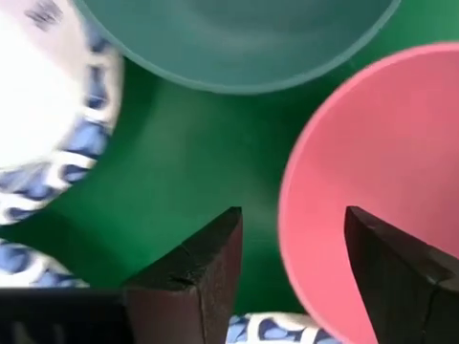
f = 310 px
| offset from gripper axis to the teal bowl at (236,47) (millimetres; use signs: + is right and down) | (-30, -59) |
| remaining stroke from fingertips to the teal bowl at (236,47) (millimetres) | 92 |
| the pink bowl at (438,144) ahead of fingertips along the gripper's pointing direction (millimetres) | 89 |
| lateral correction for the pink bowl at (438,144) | right |
